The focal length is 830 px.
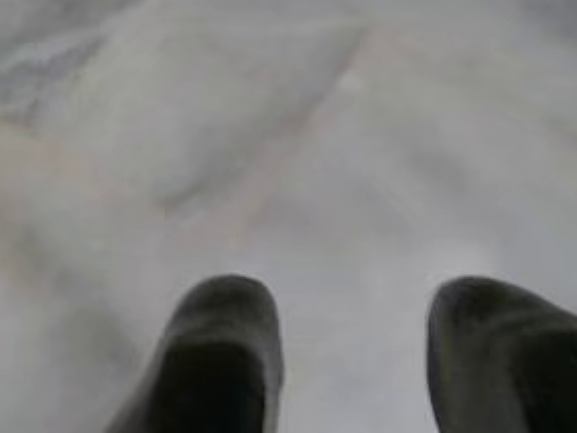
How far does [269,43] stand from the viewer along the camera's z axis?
0.755 m

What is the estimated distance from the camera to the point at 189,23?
76.3 centimetres

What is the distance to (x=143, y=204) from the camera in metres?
0.702

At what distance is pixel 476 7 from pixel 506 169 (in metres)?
0.176

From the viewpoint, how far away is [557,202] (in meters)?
0.699

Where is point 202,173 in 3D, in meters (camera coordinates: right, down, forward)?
(-0.075, -0.036, 0.709)

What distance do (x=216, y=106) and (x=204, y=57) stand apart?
5.1 centimetres

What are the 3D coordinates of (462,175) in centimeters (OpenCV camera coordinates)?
(14.6, -3.3, 70.8)

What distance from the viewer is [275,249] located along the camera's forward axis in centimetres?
68.7

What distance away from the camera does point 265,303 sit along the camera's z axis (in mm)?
89

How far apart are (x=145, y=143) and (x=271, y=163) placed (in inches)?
4.44

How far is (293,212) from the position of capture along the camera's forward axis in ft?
2.286

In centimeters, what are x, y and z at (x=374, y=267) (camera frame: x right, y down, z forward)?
(7.1, 4.3, 68.1)

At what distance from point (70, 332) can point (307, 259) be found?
0.681ft

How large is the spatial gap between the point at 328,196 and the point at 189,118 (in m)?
0.141

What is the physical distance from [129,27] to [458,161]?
0.323 m

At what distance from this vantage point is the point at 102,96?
0.737 meters

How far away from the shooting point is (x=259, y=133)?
72.1cm
